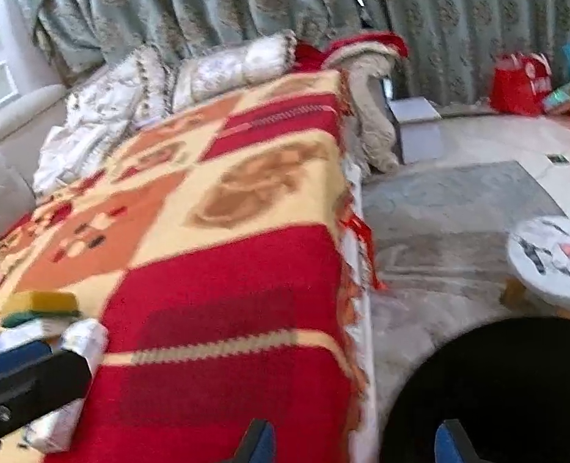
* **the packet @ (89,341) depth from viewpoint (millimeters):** 288
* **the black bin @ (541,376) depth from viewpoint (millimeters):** 204
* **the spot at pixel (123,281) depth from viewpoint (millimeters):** 388
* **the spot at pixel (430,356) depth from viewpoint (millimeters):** 207
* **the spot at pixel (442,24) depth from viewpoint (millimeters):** 1703
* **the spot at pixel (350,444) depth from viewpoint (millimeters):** 191
